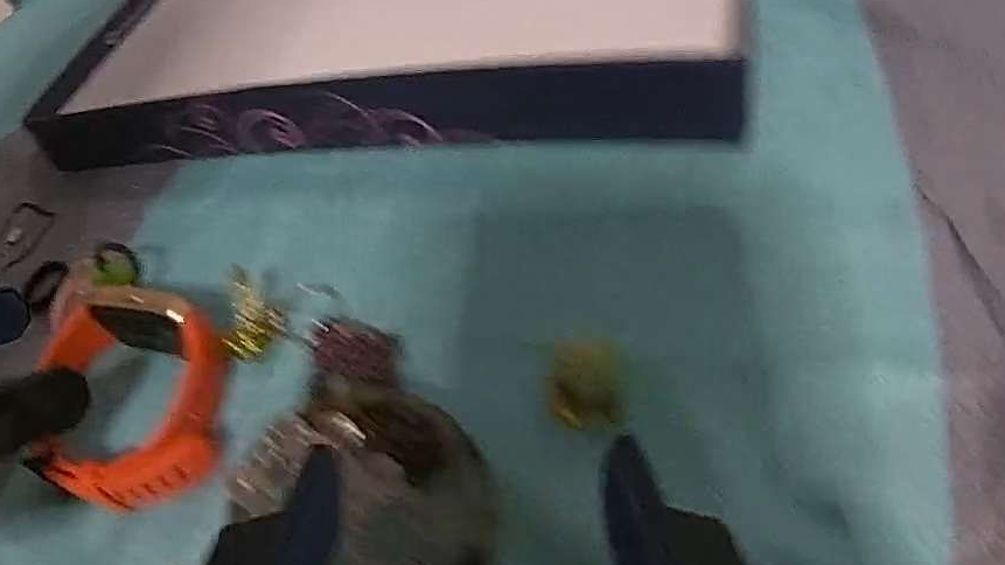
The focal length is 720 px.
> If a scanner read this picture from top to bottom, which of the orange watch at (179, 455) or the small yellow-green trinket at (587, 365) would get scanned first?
the small yellow-green trinket
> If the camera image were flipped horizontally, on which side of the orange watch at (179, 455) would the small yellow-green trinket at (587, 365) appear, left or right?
left
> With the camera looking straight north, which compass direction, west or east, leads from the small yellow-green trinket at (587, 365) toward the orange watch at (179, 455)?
west
